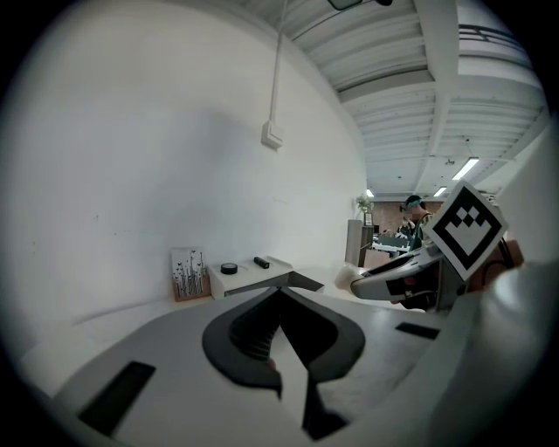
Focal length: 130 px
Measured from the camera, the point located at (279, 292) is 4 inches away.
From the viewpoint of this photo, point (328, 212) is 35 inches away.
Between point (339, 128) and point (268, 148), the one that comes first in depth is point (268, 148).
